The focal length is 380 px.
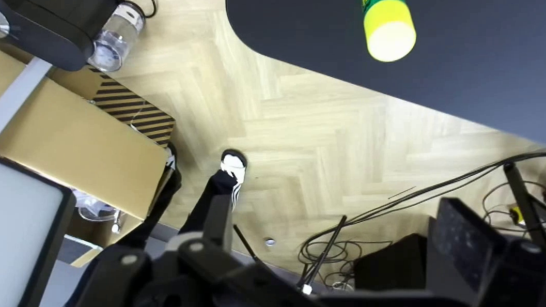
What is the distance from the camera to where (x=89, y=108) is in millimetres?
1197

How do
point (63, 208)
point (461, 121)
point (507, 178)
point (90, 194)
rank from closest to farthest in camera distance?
point (63, 208) → point (90, 194) → point (461, 121) → point (507, 178)

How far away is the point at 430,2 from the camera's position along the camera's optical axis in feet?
1.132

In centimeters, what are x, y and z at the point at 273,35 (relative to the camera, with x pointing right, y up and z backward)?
(0.0, 11.6, -37.9)

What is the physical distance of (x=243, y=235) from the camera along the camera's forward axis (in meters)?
2.201

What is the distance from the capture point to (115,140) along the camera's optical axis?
4.013ft

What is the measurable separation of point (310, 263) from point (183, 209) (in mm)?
889

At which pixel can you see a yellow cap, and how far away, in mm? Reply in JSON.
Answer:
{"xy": [388, 28], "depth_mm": 243}

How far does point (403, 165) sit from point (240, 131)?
708 mm

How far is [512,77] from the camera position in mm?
396

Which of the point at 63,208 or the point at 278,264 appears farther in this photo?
the point at 278,264

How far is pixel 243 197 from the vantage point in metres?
1.910

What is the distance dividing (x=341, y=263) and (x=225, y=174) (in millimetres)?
1093

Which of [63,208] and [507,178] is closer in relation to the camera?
[63,208]

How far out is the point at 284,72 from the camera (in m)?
1.314

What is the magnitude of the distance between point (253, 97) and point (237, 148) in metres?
0.298

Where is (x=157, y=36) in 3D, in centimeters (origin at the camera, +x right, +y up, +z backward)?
(-37.6, 38.0, -124.3)

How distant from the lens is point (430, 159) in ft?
5.226
